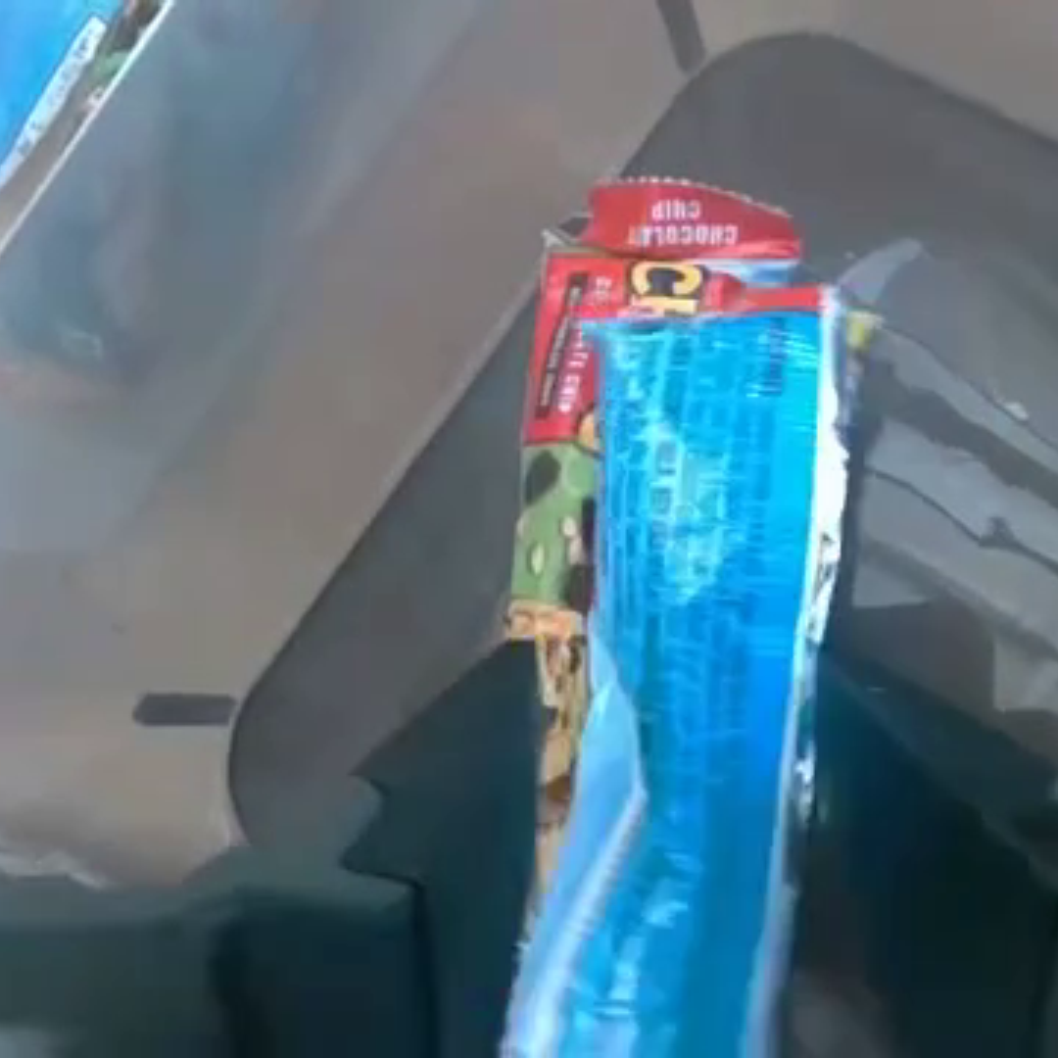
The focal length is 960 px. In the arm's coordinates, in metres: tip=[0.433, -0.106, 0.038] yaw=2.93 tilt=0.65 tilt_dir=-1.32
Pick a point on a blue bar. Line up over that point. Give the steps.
Blue bar: at (680, 559)
Going straight down, the gripper lands at: (695, 697)
Gap right in the picture ≈ 0.000 m
Gap up in the picture ≈ 0.014 m
Picture right, in the arm's axes = (cos(yaw), sin(yaw)) = (cos(2.93), sin(2.93)) = (-0.978, 0.210)
Picture up, in the arm's axes = (-sin(yaw), cos(yaw)) = (-0.210, -0.978)
Move = gap right × picture right + gap up × picture up = 0.000 × (-0.978, 0.210) + 0.014 × (-0.210, -0.978) = (-0.003, -0.014) m
Target = tip + move = (0.433, -0.106) + (-0.003, -0.014) = (0.430, -0.120) m
Length of the move = √((-0.003)² + (-0.014)²) = 0.014 m
Lined up already (within 0.02 m)? 0.014 < 0.02, so yes
